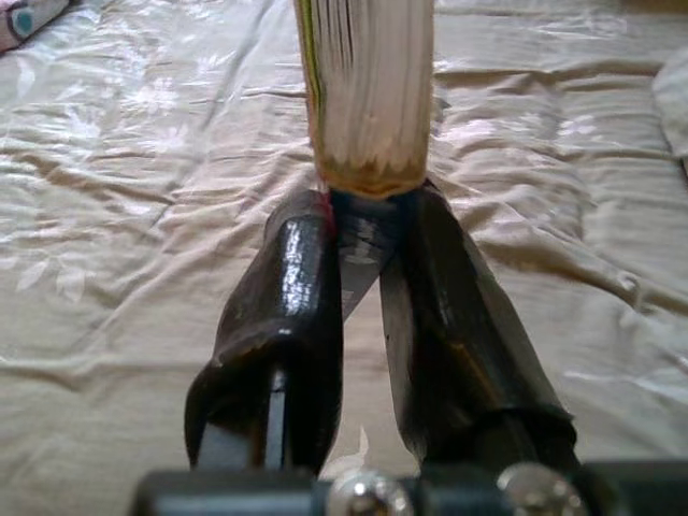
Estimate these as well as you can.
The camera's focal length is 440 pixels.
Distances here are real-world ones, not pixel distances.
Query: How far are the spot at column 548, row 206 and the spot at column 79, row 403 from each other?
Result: Approx. 43.3 cm.
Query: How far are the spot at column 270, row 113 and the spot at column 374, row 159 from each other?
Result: Approx. 49.6 cm.
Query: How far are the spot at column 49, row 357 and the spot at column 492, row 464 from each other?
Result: Approx. 36.6 cm.
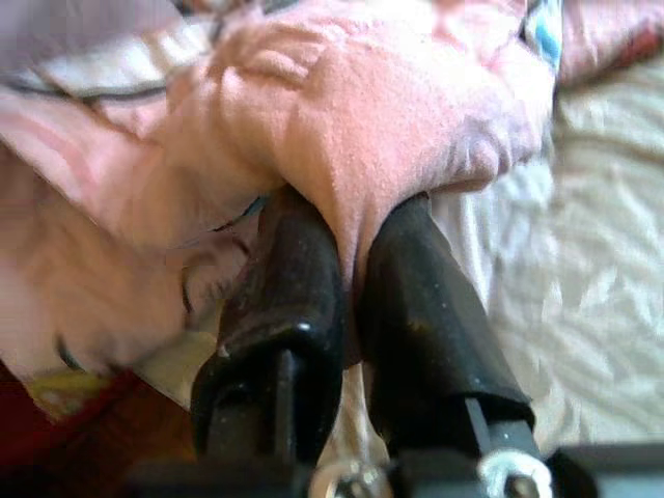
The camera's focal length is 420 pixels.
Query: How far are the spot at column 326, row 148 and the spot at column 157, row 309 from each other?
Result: Approx. 23.7 cm.
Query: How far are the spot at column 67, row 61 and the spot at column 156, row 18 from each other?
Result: Approx. 7.9 cm.
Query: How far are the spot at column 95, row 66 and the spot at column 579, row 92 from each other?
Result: Approx. 36.1 cm.
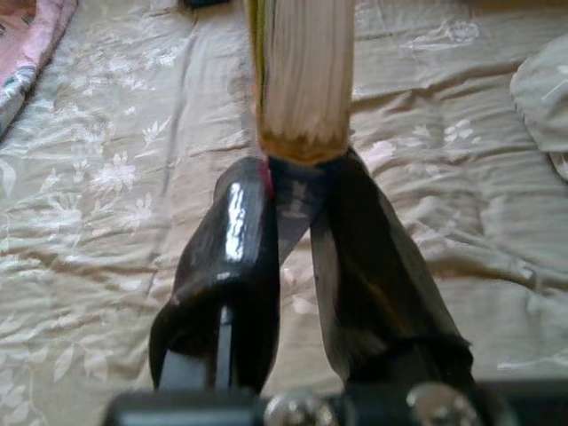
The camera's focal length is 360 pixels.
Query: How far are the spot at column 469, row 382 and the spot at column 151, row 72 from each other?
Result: Approx. 78.4 cm.
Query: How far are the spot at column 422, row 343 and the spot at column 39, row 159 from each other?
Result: Approx. 70.7 cm.
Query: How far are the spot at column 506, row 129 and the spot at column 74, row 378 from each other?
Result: Approx. 62.8 cm.
